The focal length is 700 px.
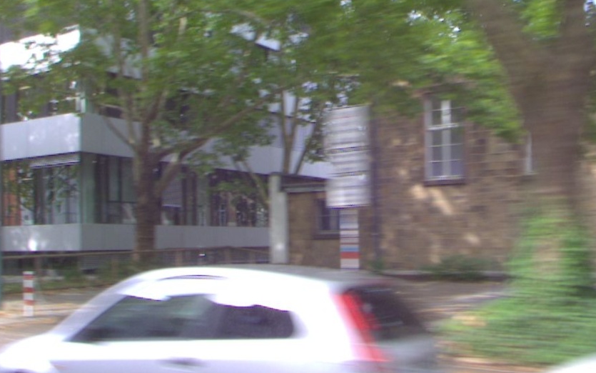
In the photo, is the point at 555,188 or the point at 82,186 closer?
the point at 555,188

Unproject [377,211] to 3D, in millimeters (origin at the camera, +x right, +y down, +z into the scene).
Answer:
(2993, 894, 26041)

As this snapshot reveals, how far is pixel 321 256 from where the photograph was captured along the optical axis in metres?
27.5

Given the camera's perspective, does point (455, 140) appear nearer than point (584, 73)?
No

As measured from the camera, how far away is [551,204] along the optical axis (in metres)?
8.25

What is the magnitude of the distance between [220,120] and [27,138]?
12.9 m

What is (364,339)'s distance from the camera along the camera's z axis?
14.0ft

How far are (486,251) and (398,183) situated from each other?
412 centimetres

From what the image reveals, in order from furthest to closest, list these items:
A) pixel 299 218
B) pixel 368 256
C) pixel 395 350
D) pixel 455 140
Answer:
pixel 299 218 → pixel 368 256 → pixel 455 140 → pixel 395 350

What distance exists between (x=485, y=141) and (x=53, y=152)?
20.1m

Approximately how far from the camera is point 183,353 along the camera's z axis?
4.71 m

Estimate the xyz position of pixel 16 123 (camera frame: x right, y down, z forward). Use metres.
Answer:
(-13.46, -2.83, 35.08)

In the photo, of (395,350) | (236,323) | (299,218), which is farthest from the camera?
(299,218)

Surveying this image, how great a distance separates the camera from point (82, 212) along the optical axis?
3229cm

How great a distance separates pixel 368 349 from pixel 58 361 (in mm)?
2523

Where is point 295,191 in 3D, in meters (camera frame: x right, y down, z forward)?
(-0.06, 0.21, 28.29)

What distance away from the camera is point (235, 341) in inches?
180

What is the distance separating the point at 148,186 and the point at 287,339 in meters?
21.4

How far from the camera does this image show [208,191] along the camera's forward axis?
108 feet

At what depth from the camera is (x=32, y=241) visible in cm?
3403

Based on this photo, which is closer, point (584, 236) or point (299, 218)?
point (584, 236)

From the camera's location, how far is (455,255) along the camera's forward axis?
24.2m

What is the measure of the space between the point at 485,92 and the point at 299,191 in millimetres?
10061
